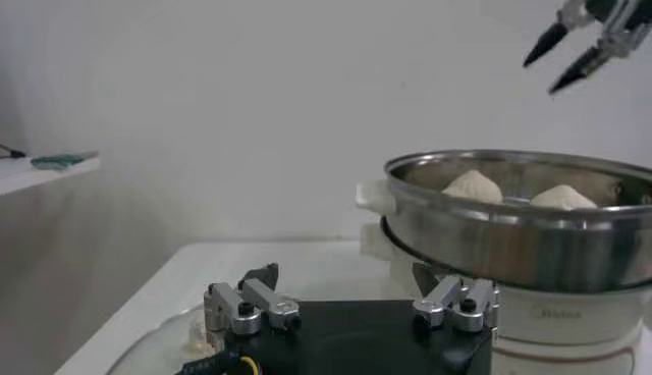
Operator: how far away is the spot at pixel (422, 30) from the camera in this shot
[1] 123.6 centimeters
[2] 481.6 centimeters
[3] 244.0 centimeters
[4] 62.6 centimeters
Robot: 4
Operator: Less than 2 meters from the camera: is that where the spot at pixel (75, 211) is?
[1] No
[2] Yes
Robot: 2
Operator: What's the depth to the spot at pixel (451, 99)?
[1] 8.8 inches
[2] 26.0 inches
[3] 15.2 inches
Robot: 2
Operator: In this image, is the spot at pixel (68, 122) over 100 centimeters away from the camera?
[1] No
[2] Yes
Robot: 1
